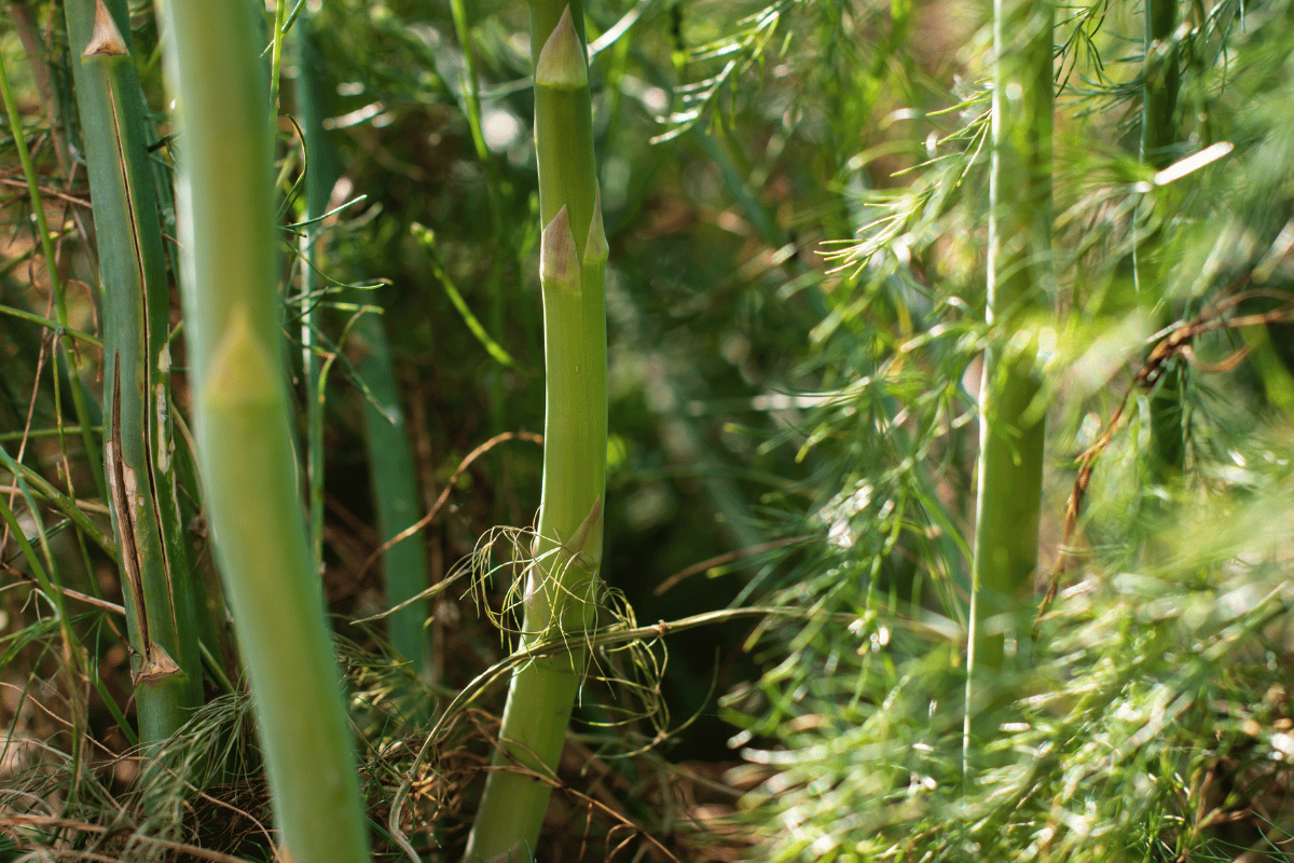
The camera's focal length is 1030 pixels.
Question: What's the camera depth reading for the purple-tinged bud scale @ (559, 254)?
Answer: 7.6 inches

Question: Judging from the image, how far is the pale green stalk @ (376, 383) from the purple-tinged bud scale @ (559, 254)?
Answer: 5.7 inches

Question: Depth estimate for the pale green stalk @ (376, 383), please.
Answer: 12.6 inches

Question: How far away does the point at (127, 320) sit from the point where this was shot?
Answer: 8.0 inches

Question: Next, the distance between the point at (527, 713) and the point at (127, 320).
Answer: 4.5 inches

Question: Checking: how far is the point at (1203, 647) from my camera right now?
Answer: 7.7 inches

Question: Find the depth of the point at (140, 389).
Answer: 8.0 inches

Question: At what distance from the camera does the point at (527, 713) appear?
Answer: 8.6 inches

